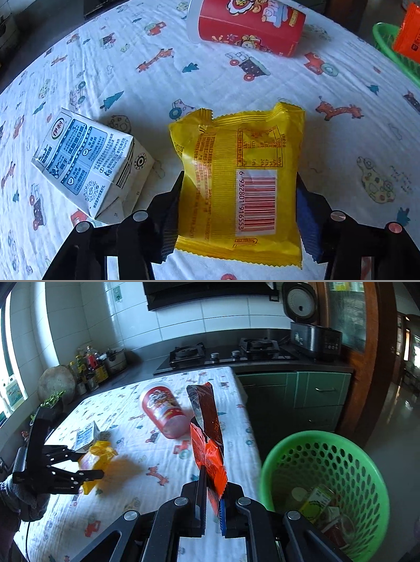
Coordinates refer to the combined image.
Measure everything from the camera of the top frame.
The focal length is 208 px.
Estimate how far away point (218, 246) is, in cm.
9.2
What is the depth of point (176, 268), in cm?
11.4
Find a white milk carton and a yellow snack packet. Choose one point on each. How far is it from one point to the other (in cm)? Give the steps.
White milk carton: at (86, 161), depth ≈ 11.9 cm
Yellow snack packet: at (238, 175), depth ≈ 10.1 cm
Difference in the image plane ≈ 11.1 cm
Depth difference = 11.9 - 10.1 = 1.8 cm
Distance = √(difference in the image plane² + depth difference²) = √(11.1² + 1.8²) = 11.2 cm
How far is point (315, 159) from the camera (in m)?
0.161
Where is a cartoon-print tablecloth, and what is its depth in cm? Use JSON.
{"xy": [372, 141], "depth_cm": 16.8}
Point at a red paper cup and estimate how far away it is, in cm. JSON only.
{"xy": [248, 17], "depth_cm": 18.8}
